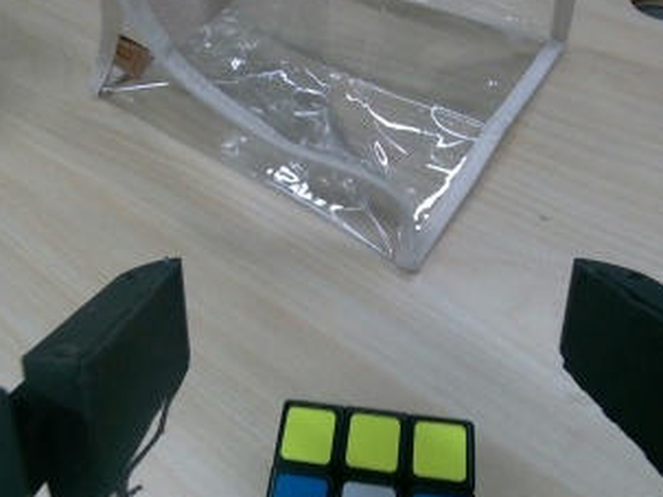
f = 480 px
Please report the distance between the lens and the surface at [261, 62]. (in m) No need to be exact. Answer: 0.32 metres, roughly.
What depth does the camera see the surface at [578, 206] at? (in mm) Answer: I'd say 237 millimetres.
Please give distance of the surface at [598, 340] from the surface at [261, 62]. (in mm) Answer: Roughly 291 millimetres in a straight line.
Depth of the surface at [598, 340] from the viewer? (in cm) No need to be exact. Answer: Depth: 8 centimetres.
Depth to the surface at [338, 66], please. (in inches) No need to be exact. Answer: Close to 12 inches.
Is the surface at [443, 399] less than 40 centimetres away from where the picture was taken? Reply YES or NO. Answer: YES.
